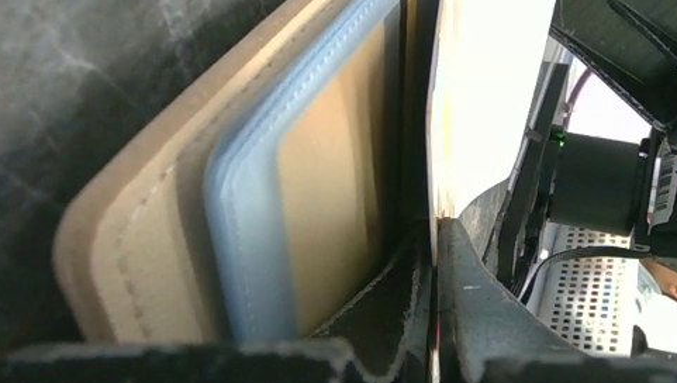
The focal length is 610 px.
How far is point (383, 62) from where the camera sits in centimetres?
10.2

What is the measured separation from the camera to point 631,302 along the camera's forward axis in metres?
0.68

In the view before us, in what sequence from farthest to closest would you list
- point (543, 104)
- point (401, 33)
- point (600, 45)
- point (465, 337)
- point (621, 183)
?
point (543, 104) > point (621, 183) > point (600, 45) > point (401, 33) > point (465, 337)

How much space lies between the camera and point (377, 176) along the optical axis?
11.2 cm

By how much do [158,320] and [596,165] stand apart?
347 mm

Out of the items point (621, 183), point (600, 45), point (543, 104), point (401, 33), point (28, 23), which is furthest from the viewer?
point (543, 104)

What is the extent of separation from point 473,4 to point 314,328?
0.261 ft

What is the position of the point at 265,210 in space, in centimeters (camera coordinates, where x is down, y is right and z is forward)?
(0.2, -0.8, 7.4)

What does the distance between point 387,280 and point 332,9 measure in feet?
0.15

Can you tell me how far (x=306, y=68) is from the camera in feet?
0.25

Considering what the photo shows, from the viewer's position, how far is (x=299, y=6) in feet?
0.27

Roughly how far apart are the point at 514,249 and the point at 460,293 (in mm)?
238

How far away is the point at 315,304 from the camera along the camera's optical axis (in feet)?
0.31

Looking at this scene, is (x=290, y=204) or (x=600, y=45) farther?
(x=600, y=45)

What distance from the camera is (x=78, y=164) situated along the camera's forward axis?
0.195ft

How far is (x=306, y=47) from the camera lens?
7.9cm

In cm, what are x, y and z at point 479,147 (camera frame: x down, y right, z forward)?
(-1.2, 3.8, 16.1)

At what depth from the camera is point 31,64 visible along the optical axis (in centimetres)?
5.3

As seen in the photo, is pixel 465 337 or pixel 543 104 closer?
pixel 465 337

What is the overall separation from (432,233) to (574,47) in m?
0.12

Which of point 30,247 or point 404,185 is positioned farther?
point 404,185

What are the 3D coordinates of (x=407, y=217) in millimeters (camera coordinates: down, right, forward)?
(6, 15, 132)
